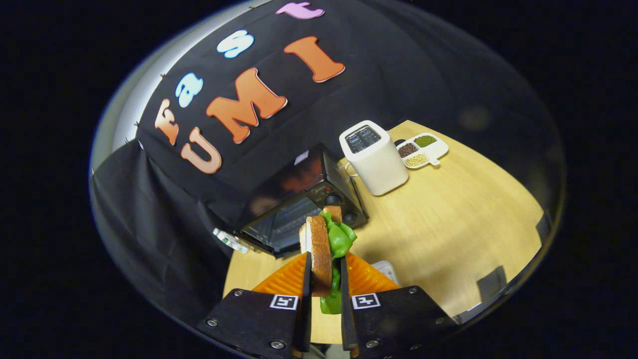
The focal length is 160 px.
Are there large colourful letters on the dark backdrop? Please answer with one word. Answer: Yes
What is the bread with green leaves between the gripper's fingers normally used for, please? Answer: Eating
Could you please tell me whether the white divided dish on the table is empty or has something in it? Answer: The white divided dish has something in it.
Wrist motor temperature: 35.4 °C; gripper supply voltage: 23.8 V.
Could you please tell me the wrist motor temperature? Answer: The wrist motor temperature is 35.4 °C.
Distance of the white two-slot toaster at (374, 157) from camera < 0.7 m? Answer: Yes
